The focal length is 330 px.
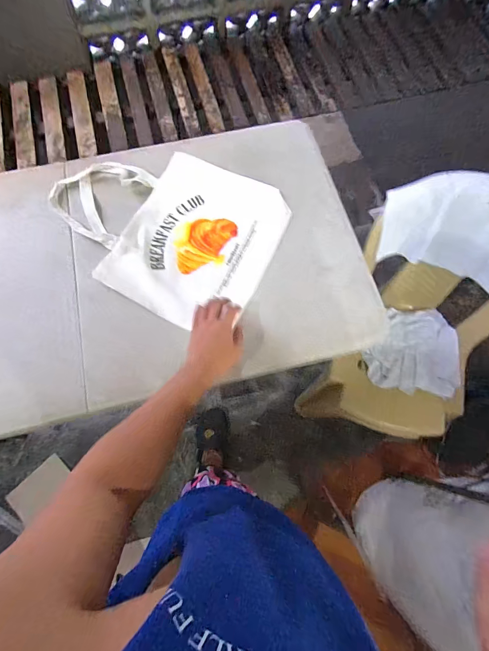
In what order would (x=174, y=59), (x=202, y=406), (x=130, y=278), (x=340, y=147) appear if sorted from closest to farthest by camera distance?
(x=130, y=278) < (x=202, y=406) < (x=340, y=147) < (x=174, y=59)

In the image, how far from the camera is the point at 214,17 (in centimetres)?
215.3

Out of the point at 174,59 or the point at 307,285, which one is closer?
the point at 307,285

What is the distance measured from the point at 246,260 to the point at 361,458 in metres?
0.997

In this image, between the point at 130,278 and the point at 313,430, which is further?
the point at 313,430

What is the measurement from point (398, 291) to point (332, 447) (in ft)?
2.294

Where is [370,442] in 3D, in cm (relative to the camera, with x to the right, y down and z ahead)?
(49.7, 46.0, 129.6)

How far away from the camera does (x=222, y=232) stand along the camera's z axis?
28.98 inches

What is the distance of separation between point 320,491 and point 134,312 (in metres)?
1.081

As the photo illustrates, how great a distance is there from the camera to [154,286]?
2.245 feet

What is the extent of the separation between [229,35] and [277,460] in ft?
8.868

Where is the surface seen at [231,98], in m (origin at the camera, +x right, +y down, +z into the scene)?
(-0.083, -1.431, 2.071)

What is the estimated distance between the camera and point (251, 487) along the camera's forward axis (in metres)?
1.287

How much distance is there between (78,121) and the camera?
2.008 metres

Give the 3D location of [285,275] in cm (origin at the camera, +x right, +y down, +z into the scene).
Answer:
(8.8, -10.7, 70.7)

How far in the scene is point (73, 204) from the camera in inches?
29.72

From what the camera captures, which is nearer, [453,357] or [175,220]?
[175,220]

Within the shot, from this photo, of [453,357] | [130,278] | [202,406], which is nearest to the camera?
[130,278]

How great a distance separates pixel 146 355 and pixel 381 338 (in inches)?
18.57

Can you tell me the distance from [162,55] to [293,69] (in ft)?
2.919

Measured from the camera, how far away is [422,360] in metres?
0.979

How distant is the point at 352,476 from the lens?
1292mm

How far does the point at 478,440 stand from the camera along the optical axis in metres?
1.432
